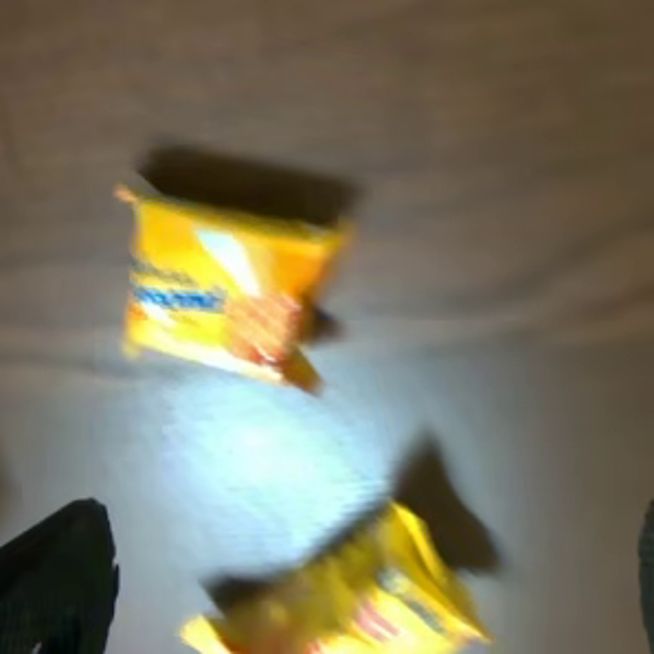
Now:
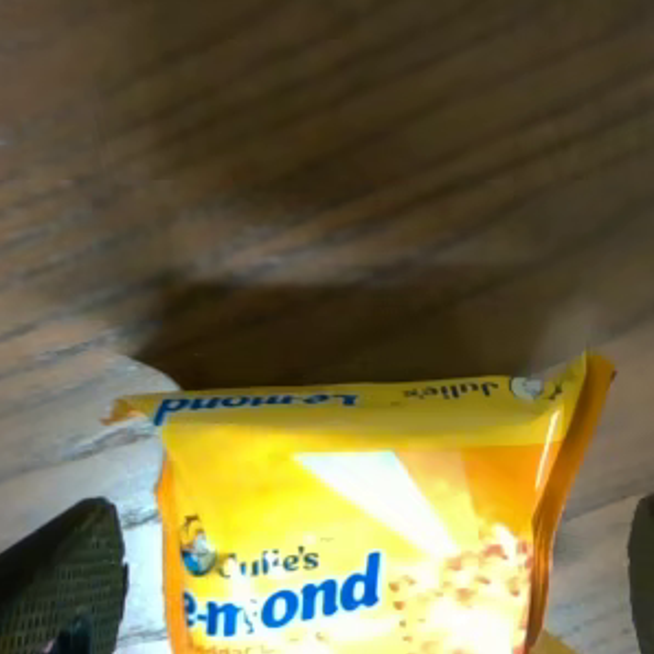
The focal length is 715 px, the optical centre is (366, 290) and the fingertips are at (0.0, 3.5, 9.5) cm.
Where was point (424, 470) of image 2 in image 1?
[255, 256]
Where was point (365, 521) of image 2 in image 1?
[222, 272]
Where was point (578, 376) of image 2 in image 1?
[341, 233]
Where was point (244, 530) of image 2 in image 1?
[166, 260]
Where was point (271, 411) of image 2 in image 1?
[193, 211]
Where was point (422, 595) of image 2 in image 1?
[242, 315]
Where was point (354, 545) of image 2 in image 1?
[214, 281]
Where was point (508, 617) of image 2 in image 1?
[279, 336]
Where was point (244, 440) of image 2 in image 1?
[178, 220]
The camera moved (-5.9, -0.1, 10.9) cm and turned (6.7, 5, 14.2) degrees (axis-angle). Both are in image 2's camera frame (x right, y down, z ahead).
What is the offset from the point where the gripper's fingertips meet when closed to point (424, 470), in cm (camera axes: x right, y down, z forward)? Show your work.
Same point in image 1: (255, 256)
Lens distortion: small
Without the rotation = (255, 256) rotated by (-6.7, -5, -14.2) degrees = (195, 376)
Parallax in x = 195 - 424 = -229 px
Pixels from centre = 195 - 366 = -171 px
Depth = (focal length × move right - pixels from centre × move ahead) / parallax = (715 × (-5.9) - (-171) × 10.9) / (-229) = (-4218.5 - (-1863.9)) / (-229) = -2354.6 / (-229) = 10.3 cm
Right of the camera = (x - centre x) × depth / focal length = (424 - 366) × 10.3 / 715 = 0.8 cm
Down from the camera = (y - centre y) × depth / focal length = (470 - 290) × 10.3 / 715 = 2.6 cm
Offset = (right, down, depth) - fingertips = (0.8, 2.6, 10.3) - (0.0, 3.5, 9.5) = (0.8, -0.9, 0.8) cm
Between the fingers? maybe
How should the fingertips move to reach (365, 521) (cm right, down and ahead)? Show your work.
Same point in image 1: (222, 272)
Lens distortion: small
Without the rotation = (222, 272) rotated by (-6.7, -5, -14.2) degrees = (166, 400)
Parallax in x = 166 - 365 = -199 px
Pixels from centre = 166 - 366 = -200 px
Depth = (focal length × move right - pixels from centre × move ahead) / parallax = (715 × (-5.9) - (-200) × 10.9) / (-199) = (-4218.5 - (-2180)) / (-199) = -2038.5 / (-199) = 10.2 cm
Right of the camera = (x - centre x) × depth / focal length = (365 - 366) × 10.2 / 715 = 0.0 cm
Down from the camera = (y - centre y) × depth / focal length = (521 - 290) × 10.2 / 715 = 3.3 cm
Offset = (right, down, depth) - fingertips = (0.0, 3.3, 10.2) - (0.0, 3.5, 9.5) = (0.0, -0.2, 0.7) cm
Between the fingers? maybe
